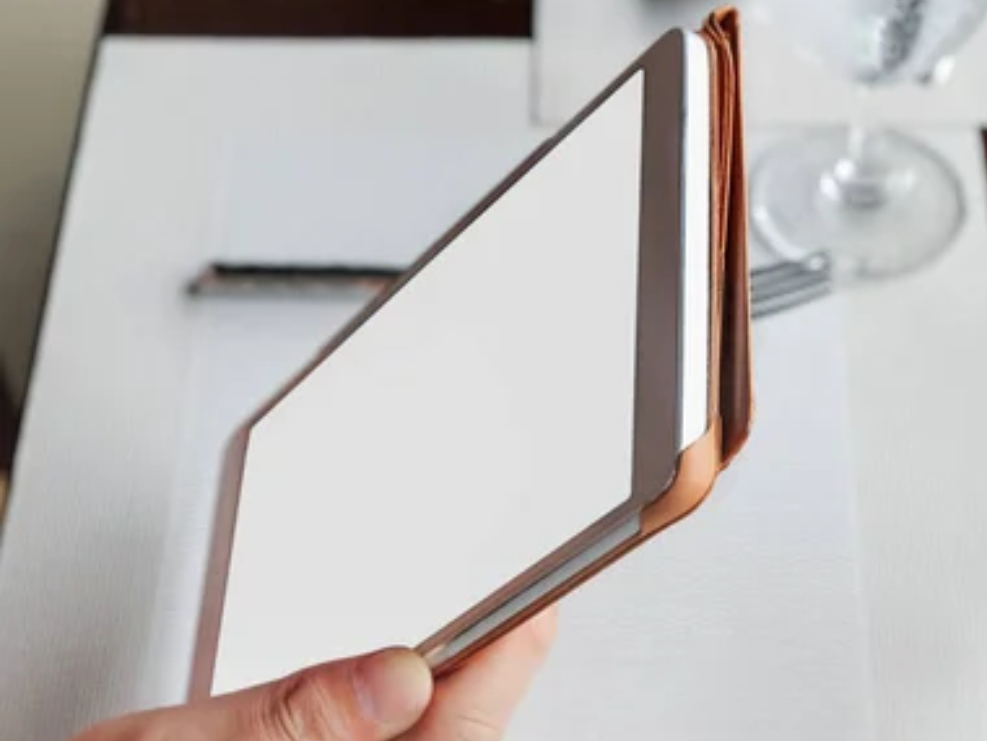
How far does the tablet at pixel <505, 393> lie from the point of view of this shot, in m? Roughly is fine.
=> 0.62 metres
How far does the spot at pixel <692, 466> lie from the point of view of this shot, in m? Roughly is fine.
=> 0.56 metres
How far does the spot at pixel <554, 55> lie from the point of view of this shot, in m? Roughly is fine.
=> 0.87 metres
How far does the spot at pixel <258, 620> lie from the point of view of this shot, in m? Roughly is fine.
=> 0.67 metres
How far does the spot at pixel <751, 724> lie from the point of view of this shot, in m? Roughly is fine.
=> 0.71 metres
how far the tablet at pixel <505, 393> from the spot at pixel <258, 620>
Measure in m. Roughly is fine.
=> 0.10 metres
